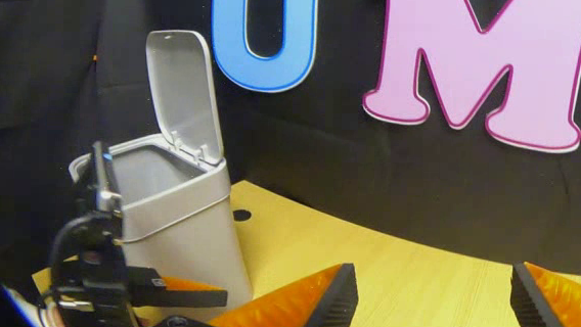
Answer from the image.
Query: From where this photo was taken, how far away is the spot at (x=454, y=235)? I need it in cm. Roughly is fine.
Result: About 55 centimetres.
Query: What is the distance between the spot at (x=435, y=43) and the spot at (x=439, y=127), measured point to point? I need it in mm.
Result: approx 149 millimetres
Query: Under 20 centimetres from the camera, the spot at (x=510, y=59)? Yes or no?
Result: no
